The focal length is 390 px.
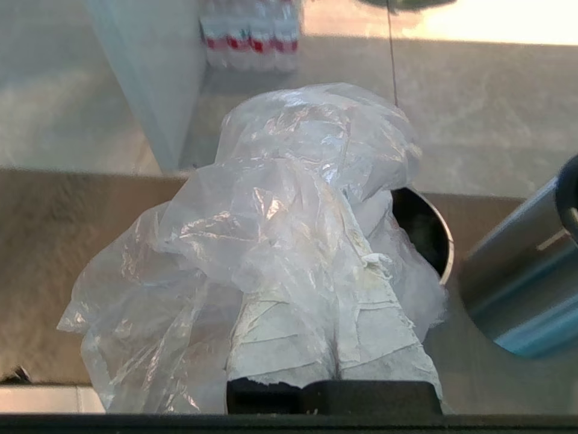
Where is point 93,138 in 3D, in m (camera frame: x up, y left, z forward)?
(0.193, 0.488, 0.953)

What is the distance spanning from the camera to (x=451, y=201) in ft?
2.82

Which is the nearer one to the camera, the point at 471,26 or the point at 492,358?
the point at 492,358

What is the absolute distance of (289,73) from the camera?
1.07m

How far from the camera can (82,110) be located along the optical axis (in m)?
1.00

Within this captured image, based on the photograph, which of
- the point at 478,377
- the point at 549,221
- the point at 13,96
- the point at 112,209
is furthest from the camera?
the point at 13,96

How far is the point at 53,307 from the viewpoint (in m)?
0.74

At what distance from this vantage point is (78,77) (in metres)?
1.07

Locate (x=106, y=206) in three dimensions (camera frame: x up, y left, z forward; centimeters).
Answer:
(2.3, 40.6, 85.3)

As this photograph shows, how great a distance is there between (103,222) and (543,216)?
80.6 cm

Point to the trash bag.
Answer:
(275, 198)

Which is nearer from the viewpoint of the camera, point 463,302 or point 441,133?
point 463,302

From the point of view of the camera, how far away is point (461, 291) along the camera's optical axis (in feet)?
2.47

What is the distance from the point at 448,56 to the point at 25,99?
1.17 metres

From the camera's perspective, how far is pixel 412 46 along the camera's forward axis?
1127 millimetres

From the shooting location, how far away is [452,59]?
1.10 meters

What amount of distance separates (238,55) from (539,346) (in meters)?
0.93

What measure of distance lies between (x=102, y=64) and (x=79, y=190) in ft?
1.43
